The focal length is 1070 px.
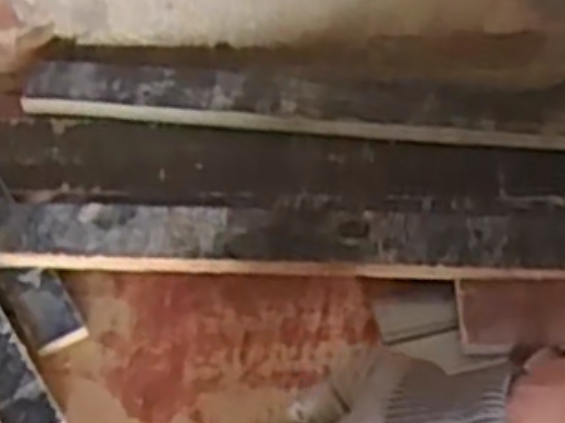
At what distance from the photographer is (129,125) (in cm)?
78.9

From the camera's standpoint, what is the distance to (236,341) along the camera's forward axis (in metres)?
0.675

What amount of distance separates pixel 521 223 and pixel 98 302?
0.280 metres

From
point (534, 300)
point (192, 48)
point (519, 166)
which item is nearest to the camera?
point (534, 300)

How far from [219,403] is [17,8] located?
34.8cm

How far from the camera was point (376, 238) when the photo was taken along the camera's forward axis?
68.4 centimetres

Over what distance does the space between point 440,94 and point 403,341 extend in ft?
0.678

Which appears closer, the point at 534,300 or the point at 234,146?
the point at 534,300

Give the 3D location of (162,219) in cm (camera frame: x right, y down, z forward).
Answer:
(-7.6, 0.5, 67.9)

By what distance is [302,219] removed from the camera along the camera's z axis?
0.689 meters

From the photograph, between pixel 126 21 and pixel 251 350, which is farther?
pixel 126 21

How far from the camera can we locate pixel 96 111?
2.570ft

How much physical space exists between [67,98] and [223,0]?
5.31 inches

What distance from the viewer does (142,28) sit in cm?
80.6

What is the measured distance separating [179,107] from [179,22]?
7.0cm

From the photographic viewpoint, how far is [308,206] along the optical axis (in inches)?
28.01

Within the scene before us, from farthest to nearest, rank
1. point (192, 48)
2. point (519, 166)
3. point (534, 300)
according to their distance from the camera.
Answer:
1. point (192, 48)
2. point (519, 166)
3. point (534, 300)

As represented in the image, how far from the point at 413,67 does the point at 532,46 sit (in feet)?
0.312

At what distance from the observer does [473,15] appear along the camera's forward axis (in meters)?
0.817

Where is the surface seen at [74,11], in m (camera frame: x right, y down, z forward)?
(-0.152, -0.146, 0.790)

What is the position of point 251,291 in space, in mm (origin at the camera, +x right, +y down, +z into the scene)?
(-20, 52, 693)

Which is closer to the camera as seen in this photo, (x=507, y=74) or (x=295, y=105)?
(x=295, y=105)

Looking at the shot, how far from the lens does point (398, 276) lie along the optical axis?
67.3 cm
